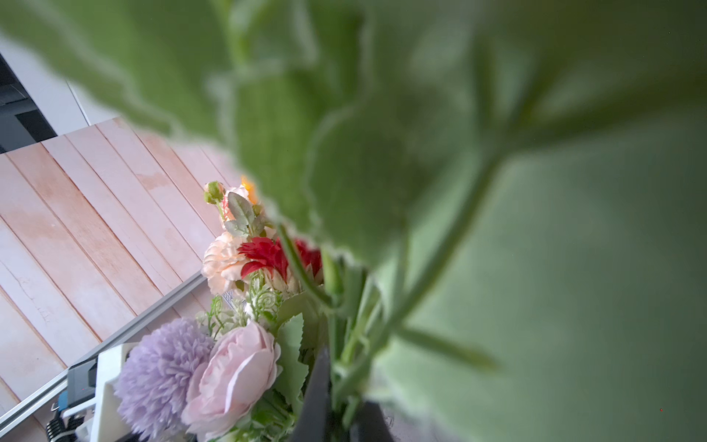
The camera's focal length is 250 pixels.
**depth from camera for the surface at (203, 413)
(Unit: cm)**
15.2 centimetres

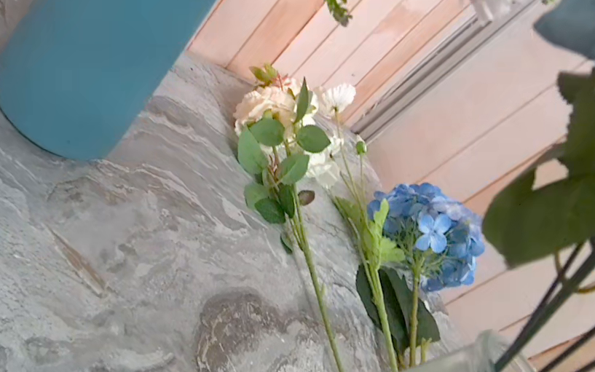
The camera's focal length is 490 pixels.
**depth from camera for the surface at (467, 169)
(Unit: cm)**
85.4 centimetres

